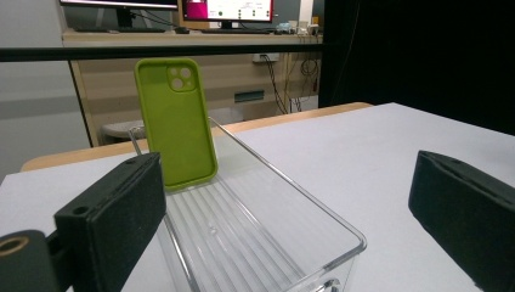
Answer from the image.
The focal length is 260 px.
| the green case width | 76 mm. |
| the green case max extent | 154 mm. |
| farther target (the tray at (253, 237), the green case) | The green case. |
